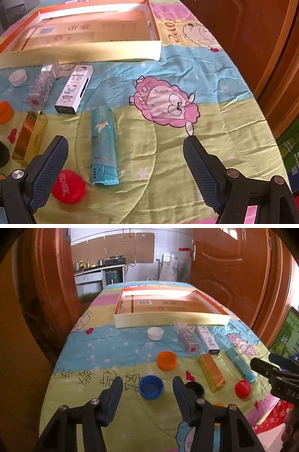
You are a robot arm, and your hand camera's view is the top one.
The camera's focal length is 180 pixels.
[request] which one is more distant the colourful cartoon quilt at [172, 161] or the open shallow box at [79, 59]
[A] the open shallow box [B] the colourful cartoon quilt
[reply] A
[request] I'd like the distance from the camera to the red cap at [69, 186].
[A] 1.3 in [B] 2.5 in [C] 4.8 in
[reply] C
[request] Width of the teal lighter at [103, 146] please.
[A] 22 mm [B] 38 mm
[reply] A
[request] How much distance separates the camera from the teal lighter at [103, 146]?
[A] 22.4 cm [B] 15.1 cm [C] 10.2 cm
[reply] B
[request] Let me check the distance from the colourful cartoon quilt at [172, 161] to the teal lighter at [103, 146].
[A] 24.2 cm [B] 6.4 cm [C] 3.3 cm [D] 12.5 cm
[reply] B
